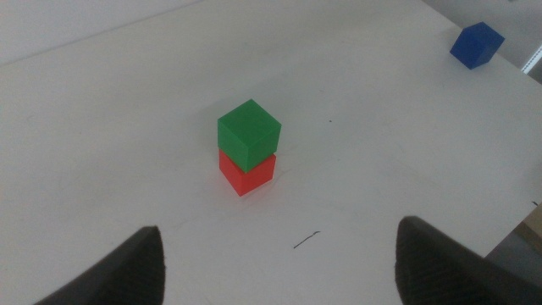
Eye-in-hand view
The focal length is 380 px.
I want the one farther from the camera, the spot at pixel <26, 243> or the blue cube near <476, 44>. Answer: blue cube near <476, 44>
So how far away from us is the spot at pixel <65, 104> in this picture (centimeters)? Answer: 55.9
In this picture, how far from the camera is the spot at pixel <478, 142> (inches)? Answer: 22.1
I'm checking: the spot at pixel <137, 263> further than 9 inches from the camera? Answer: No.
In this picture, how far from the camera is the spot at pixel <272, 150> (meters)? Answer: 0.448
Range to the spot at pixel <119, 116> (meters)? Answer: 0.554
